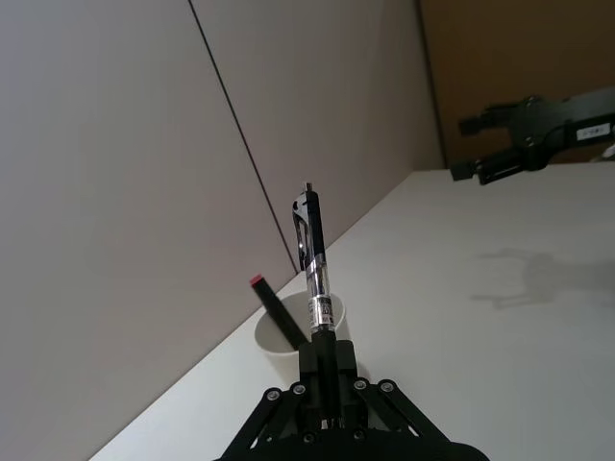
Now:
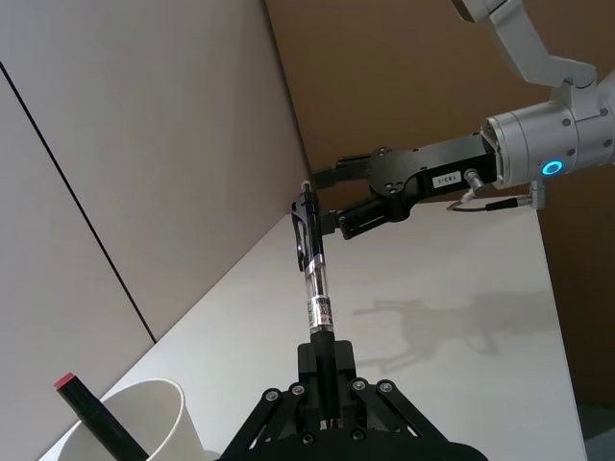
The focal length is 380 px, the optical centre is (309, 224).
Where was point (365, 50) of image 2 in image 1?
out of view
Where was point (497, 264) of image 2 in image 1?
out of view
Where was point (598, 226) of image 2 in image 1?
out of view
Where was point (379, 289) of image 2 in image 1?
[503, 237]
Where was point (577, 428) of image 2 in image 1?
out of view
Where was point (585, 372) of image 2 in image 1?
out of view
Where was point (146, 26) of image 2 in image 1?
out of view
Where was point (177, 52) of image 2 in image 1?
out of view
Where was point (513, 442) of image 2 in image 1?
out of view
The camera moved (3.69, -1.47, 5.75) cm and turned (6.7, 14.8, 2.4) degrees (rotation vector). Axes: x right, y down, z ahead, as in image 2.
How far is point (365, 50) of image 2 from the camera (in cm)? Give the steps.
Match in image 1: out of view, so can't triangulate
Estimated depth: about 74.5 cm
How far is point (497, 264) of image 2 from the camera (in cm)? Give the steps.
Match in image 1: out of view, so can't triangulate
Estimated depth: about 55.7 cm
